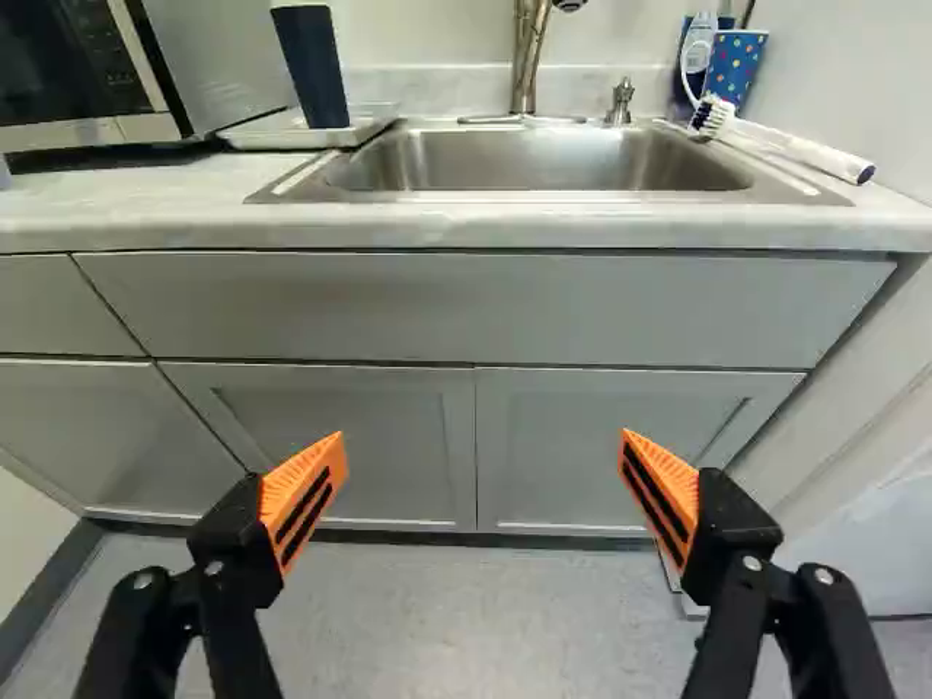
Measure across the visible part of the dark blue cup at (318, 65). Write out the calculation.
Real size: about 7.5 cm
Edge pixels: (290, 71), (339, 62)
Size in pixels = sqrt((339 - 290)^2 + (71 - 62)^2) = 50 px
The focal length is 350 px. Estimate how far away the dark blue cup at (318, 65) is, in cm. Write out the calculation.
Distance from the camera = focal length * real size / size in pixels = 350 * 7.5 / 50 = 52.5 cm
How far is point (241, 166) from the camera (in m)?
0.48
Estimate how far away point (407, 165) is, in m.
0.71
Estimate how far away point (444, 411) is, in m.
0.56
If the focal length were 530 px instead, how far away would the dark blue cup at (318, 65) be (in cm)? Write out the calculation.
Distance from the camera = focal length * real size / size in pixels = 530 * 7.5 / 50 = 79.5 cm
